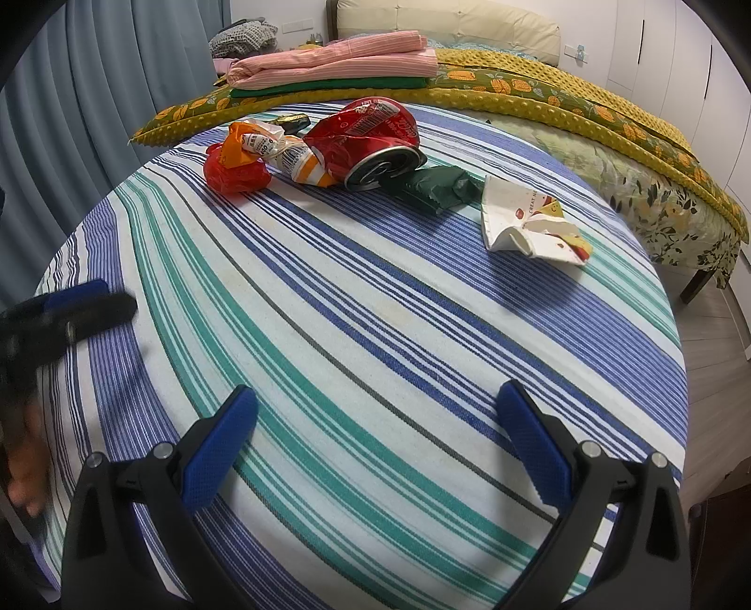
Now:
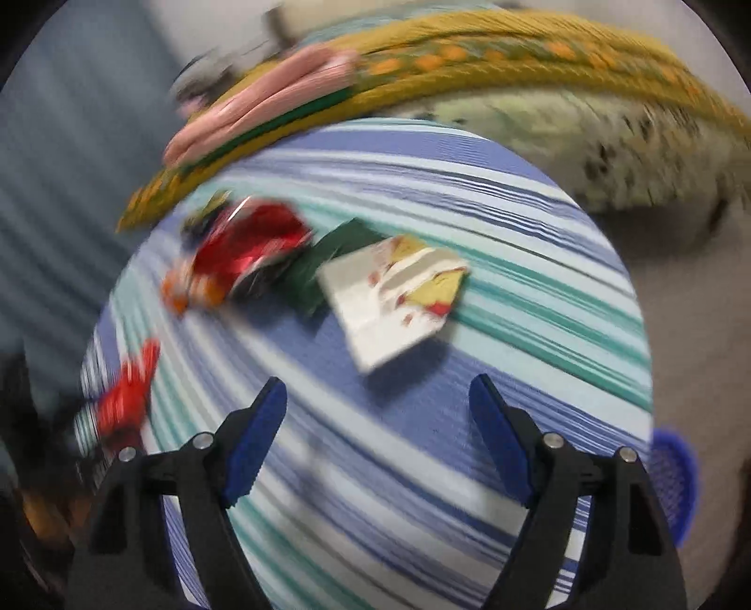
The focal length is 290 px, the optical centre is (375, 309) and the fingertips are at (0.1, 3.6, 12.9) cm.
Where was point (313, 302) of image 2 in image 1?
[441, 205]
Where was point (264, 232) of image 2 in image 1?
[397, 133]
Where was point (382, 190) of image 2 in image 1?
[474, 157]
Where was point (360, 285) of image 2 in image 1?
[508, 211]
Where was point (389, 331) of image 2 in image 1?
[547, 244]
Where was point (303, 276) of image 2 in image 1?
[426, 183]
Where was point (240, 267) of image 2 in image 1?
[373, 147]
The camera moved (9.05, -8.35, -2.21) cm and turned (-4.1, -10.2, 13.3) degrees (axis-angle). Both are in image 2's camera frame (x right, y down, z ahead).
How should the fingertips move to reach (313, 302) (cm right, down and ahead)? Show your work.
In image 1: (441, 205)
Lens distortion: small
Corrected for the turn = (441, 205) rotated by (4.1, 10.2, -13.3) degrees = (470, 155)
Parallax in x = 470 - 313 = 157 px
Pixels from centre = 470 - 375 = 95 px
Depth = (focal length * move right - pixels from centre * move ahead) / parallax = (290 * 9.05 - 95 * (-2.21)) / 157 = (2624.5 - (-209.95)) / 157 = 2834.45 / 157 = 18.1 cm
Right of the camera = (x - centre x) * depth / focal length = (313 - 375) * 18.1 / 290 = -3.9 cm
Down from the camera = (y - centre y) * depth / focal length = (302 - 309) * 18.1 / 290 = -0.4 cm
From the fingertips = (right, down, depth) - fingertips = (-3.9, -0.4, 18.1) - (0.1, 3.6, 12.9) = (-4.0, -4.0, 5.2) cm
Between the fingers? no
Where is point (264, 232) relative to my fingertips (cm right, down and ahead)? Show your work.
In image 1: (397, 133)
Lens distortion: large, but it has little effect on this depth
Corrected for the turn = (397, 133) rotated by (4.1, 10.2, -13.3) degrees = (405, 93)
Parallax in x = 405 - 264 = 141 px
Pixels from centre = 405 - 375 = 30 px
Depth = (focal length * move right - pixels from centre * move ahead) / parallax = (290 * 9.05 - 30 * (-2.21)) / 141 = (2624.5 - (-66.3)) / 141 = 2690.8 / 141 = 19.1 cm
Right of the camera ≈ -8.0 cm
Down from the camera ≈ -5.5 cm
From the fingertips = (right, down, depth) - fingertips = (-8.0, -5.5, 19.1) - (0.1, 3.6, 12.9) = (-8.1, -9.1, 6.2) cm
Between the fingers? no
